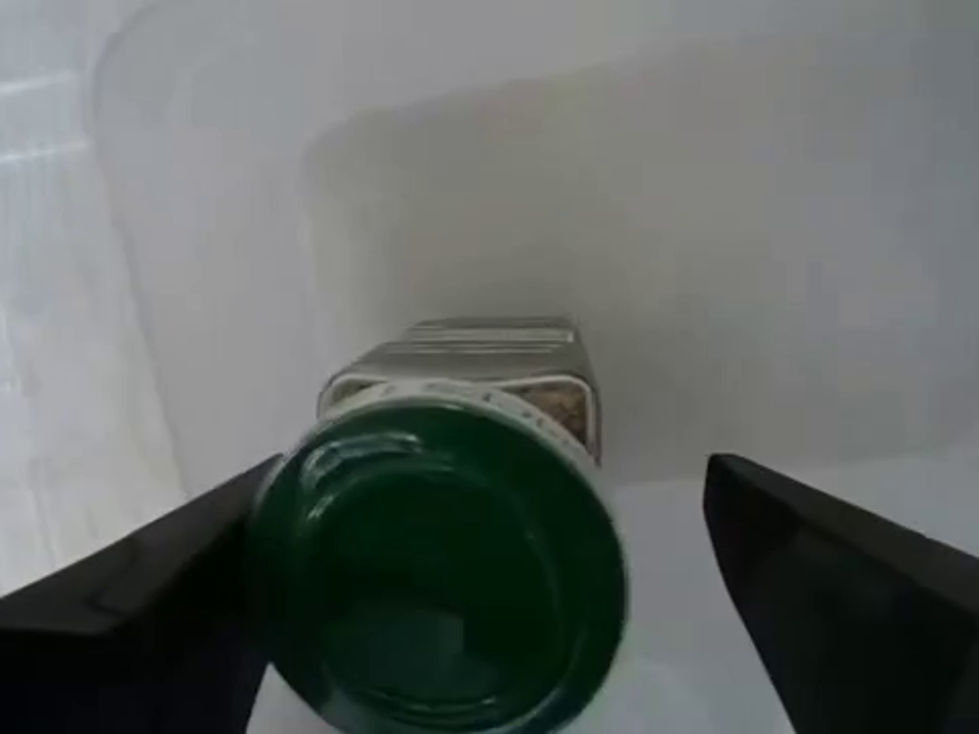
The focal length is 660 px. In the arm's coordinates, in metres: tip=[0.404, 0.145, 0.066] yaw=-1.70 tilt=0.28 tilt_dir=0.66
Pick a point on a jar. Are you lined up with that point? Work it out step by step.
Jar: at (445, 535)
Where the gripper would land: (512, 488)
Offset right in the picture ≈ -0.003 m
Offset up in the picture ≈ 0.008 m, after correcting for the viewing angle (in raw pixels, the point is below the landing spot)
Picture right, in the arm's axes = (cos(yaw), sin(yaw)) = (cos(-1.70), sin(-1.70)) = (-0.129, -0.992)
Picture up, in the arm's axes = (-sin(yaw), cos(yaw)) = (0.992, -0.129)
Move = offset right × picture right + offset up × picture up = -0.003 × (-0.129, -0.992) + 0.008 × (0.992, -0.129) = (0.008, 0.002) m
New position = tip + move = (0.404, 0.145) + (0.008, 0.002) = (0.412, 0.147) m
Length of the move = √(0.008² + 0.002²) = 0.008 m
Lined up (within 0.02 m)? 0.008 < 0.02, so yes
